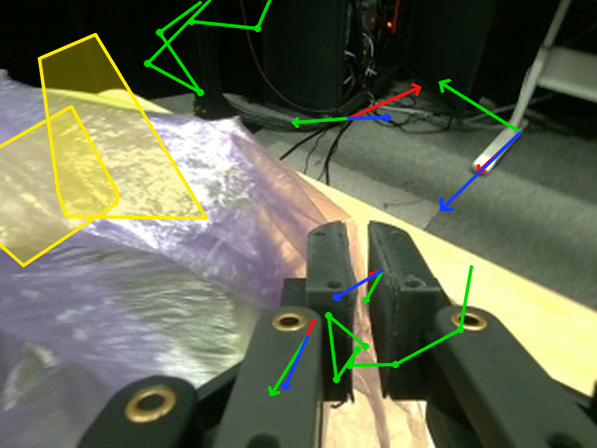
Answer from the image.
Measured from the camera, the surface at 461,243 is 1.3 m away.
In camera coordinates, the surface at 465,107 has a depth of 1.6 m.
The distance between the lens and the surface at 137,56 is 1.5 m.
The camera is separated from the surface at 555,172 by 1.6 m.
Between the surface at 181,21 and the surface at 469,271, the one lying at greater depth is the surface at 181,21.
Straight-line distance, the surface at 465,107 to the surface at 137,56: 1.3 m.
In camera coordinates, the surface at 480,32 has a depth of 1.4 m.
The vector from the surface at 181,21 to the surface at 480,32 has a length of 1.1 m.
